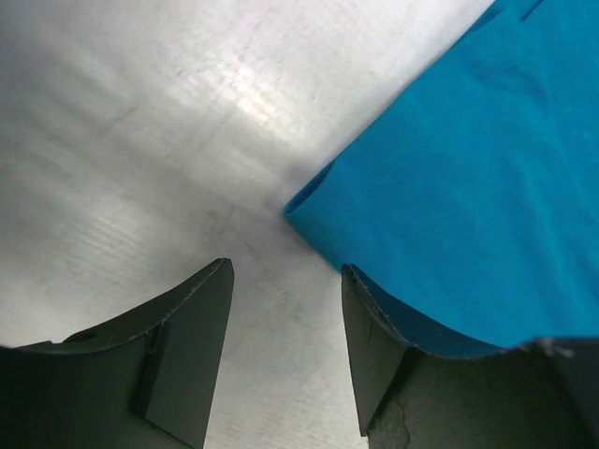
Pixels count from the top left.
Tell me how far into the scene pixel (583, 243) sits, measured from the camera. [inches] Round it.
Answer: About 8 inches
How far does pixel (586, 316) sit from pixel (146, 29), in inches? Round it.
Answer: About 11 inches
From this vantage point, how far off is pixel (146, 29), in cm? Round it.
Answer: About 13 centimetres
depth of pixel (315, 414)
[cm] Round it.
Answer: About 18 centimetres
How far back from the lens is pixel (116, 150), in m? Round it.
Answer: About 0.13 metres
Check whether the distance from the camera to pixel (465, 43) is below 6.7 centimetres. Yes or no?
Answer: No
